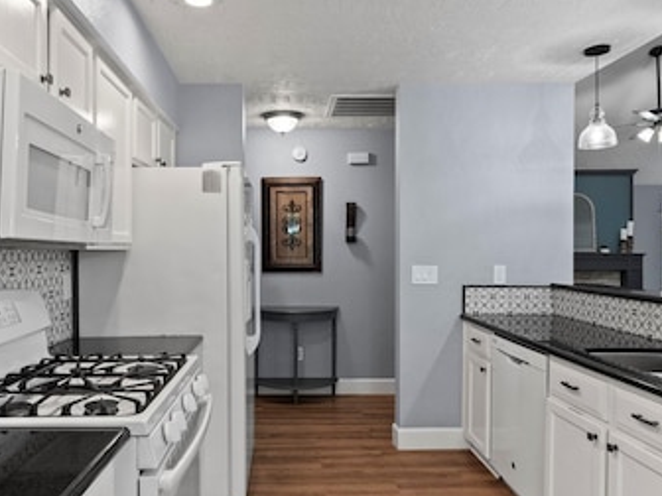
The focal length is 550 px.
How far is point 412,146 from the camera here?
380cm

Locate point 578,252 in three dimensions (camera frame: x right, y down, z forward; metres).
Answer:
(2.64, 0.05, 6.14)

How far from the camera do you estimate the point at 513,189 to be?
3.84 metres

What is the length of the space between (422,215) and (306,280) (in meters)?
1.70

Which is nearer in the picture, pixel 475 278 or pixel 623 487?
pixel 623 487

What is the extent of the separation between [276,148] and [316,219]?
30.0 inches

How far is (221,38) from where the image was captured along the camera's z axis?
2.92 m

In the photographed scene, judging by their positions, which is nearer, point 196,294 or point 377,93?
point 196,294

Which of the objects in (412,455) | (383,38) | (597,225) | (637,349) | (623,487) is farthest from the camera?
(597,225)

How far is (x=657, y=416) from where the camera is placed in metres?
1.84

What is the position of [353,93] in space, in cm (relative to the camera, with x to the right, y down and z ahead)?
(15, -113, 403)

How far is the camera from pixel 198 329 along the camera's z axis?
8.70 feet

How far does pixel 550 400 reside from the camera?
2.52 m

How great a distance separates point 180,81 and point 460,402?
114 inches

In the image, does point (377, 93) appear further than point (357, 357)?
No

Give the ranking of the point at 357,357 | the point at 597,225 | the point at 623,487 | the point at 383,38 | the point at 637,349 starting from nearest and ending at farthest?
1. the point at 623,487
2. the point at 637,349
3. the point at 383,38
4. the point at 357,357
5. the point at 597,225

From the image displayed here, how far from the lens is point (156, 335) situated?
262 centimetres

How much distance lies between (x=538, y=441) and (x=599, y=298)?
99 cm

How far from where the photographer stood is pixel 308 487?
10.2ft

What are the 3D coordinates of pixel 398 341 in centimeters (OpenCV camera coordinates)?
(45, 64, 379)

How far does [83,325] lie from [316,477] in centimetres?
162

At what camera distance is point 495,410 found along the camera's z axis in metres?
3.16

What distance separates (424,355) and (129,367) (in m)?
2.37
